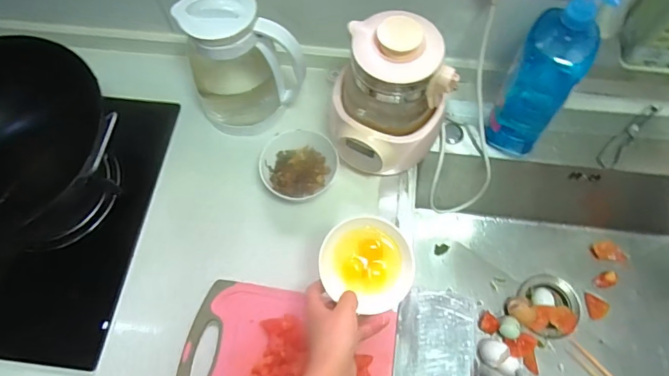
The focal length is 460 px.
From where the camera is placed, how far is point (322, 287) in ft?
1.749

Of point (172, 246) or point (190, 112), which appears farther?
point (190, 112)

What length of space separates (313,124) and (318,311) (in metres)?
0.347

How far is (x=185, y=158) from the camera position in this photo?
0.719m

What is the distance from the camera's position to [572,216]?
861 millimetres

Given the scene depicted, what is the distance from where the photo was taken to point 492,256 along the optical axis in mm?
857

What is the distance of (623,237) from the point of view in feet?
2.749

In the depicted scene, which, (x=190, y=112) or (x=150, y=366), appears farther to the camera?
(x=190, y=112)

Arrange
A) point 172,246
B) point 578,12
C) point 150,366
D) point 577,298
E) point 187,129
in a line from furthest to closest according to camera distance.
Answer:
1. point 577,298
2. point 187,129
3. point 172,246
4. point 150,366
5. point 578,12

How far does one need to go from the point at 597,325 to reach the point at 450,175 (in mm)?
367

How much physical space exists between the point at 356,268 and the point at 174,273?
262mm

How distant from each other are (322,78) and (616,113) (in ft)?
1.577

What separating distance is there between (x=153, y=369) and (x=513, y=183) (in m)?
0.681

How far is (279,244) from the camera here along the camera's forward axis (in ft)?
2.177

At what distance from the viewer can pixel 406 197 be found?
0.693m

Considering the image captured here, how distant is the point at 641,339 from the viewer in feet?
2.577

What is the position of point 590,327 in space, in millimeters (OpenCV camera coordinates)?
(449, 245, 797)

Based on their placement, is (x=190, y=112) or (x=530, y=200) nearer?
(x=190, y=112)

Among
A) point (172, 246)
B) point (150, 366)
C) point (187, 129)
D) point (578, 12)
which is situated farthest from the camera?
point (187, 129)

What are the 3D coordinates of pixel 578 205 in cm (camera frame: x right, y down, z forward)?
(46.2, 3.3, 85.8)

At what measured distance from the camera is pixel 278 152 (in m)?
0.690

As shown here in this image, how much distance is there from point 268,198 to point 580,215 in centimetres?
58.9

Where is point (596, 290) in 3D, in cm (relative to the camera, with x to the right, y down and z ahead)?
(47.3, 18.6, 81.8)
